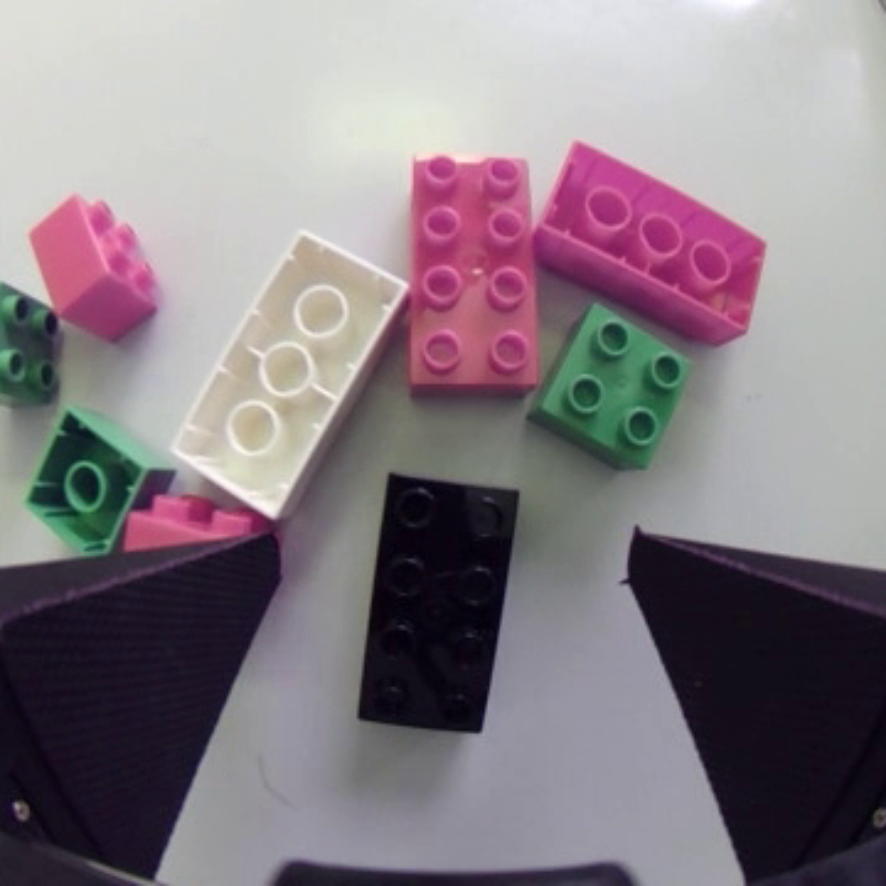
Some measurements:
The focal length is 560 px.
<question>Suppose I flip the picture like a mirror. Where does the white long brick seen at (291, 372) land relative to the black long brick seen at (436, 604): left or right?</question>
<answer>right</answer>
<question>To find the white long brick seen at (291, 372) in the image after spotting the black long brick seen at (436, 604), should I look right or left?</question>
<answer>left</answer>
